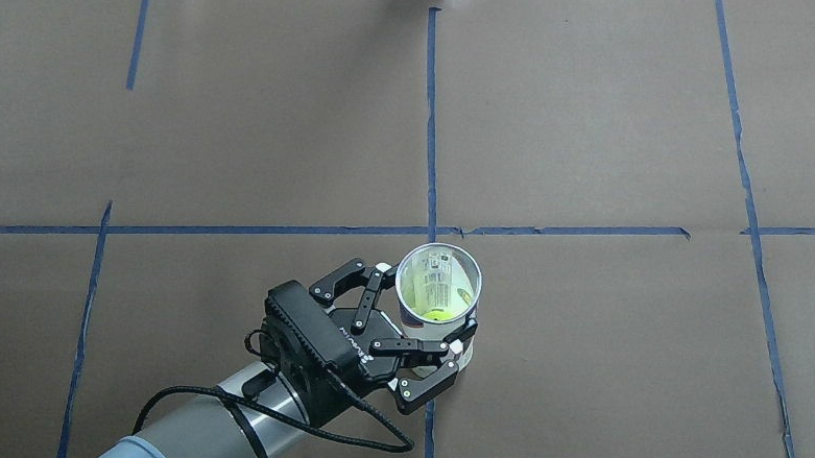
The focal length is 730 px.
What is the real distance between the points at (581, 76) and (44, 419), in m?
0.786
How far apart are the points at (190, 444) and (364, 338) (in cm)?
16.8
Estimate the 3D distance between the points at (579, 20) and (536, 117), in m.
0.174
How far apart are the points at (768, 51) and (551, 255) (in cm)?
43.6
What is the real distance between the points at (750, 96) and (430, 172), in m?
0.443
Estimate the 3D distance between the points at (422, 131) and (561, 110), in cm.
18.9
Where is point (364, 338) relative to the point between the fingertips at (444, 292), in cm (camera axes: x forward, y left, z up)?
-5.0, 6.8, -4.1
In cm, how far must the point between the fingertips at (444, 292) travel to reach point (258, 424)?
21.4
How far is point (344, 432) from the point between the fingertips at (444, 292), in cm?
23.4
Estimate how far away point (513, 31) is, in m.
1.007
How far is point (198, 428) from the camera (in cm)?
53.9
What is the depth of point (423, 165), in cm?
93.0
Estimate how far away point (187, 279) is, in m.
0.867
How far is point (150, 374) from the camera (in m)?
0.829
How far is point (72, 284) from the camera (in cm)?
86.4
